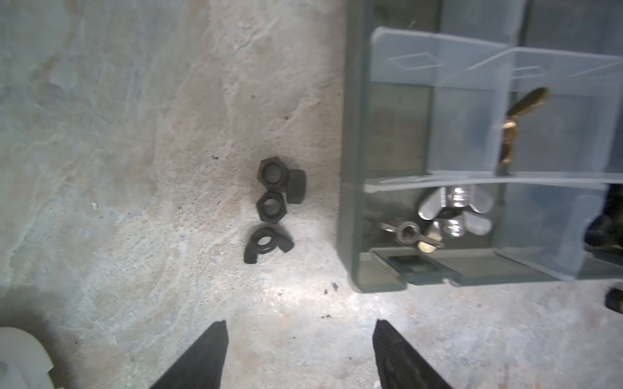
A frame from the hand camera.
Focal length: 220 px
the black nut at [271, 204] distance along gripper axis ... 8.2 centimetres
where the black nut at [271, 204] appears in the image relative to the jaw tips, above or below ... above
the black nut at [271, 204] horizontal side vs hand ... left
